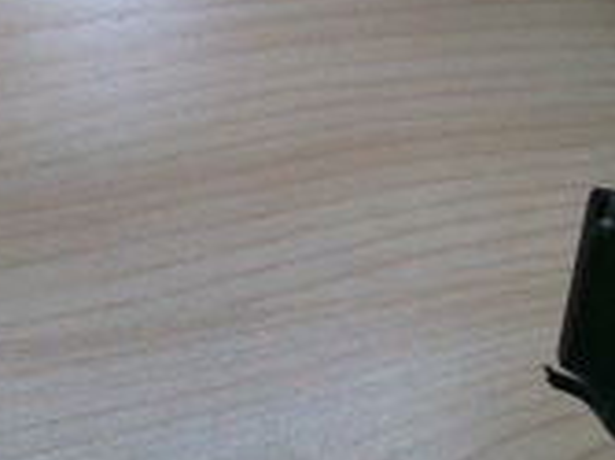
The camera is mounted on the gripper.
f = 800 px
Query: Am I right that pixel (270, 414) is closer to the camera than pixel (517, 362), or not? Reply YES or NO.
Result: YES
Query: From where the camera stands, is pixel (318, 174) or pixel (208, 373) closer?
Result: pixel (208, 373)
Query: Check if pixel (591, 141) is closer to camera than pixel (237, 285). Reply YES or NO.
Result: NO
Query: From the camera's point of view, is pixel (498, 399) more than 10 cm away? Reply YES or NO.
Result: YES
